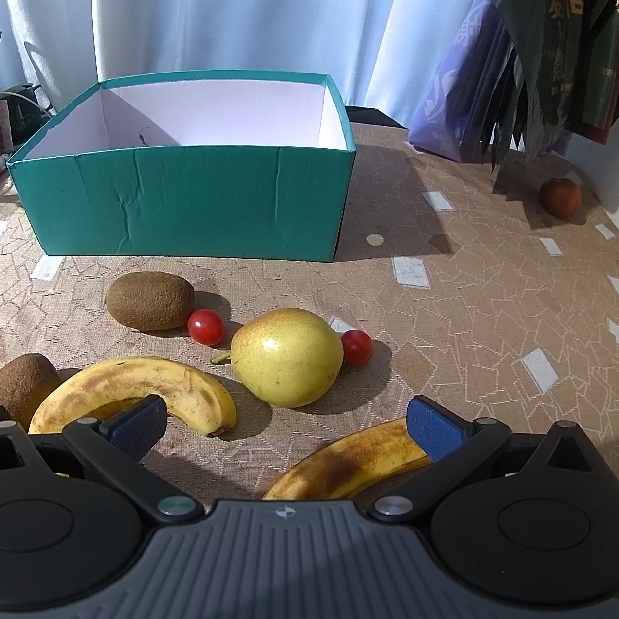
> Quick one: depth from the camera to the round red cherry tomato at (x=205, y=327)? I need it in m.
That's 0.249 m.
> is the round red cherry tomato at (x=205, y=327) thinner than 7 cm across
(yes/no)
yes
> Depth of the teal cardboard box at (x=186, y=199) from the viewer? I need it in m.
Estimated at 0.266 m.
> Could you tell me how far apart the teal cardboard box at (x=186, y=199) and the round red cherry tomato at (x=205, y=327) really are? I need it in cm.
10.1 cm or so.
